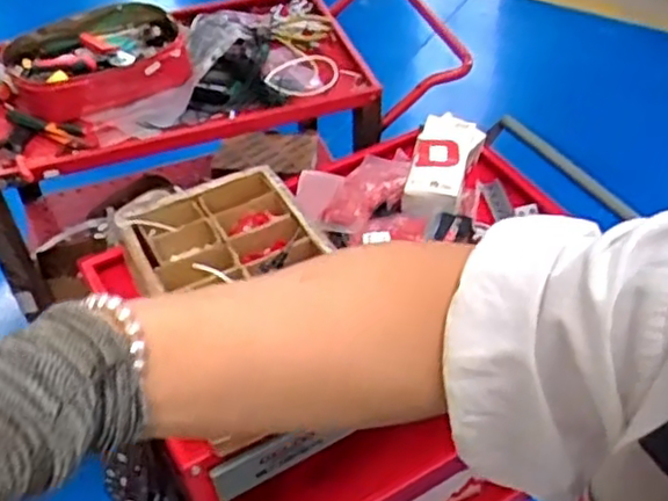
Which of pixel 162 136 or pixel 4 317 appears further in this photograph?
pixel 4 317

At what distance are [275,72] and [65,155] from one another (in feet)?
1.339

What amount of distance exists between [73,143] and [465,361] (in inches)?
43.68

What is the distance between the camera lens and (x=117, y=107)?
1.355 metres

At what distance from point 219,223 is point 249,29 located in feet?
1.617

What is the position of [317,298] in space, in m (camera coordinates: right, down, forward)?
(-0.007, 0.021, 0.332)

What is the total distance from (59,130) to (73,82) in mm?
88

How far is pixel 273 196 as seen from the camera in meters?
1.176

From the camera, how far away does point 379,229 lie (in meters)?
1.187

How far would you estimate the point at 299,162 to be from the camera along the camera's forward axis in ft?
5.878

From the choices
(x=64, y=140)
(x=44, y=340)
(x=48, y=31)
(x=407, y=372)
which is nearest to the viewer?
(x=44, y=340)

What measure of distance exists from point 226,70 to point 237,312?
1.148m

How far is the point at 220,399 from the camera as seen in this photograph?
0.303m

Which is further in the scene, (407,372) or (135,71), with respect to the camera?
(135,71)

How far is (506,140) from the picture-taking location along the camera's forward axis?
4.576ft

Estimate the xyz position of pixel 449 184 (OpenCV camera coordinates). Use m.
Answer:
(0.180, -0.102, 1.204)

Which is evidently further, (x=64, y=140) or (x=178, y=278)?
(x=64, y=140)

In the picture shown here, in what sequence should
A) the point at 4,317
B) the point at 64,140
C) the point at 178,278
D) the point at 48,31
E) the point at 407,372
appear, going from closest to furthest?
the point at 407,372
the point at 178,278
the point at 64,140
the point at 48,31
the point at 4,317

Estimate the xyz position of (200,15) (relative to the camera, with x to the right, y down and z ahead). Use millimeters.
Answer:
(-264, -464, 1547)

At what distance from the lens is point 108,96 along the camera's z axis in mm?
1350

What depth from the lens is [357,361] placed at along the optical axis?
32.9cm

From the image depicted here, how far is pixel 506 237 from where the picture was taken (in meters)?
0.350

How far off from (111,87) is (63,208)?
440 mm
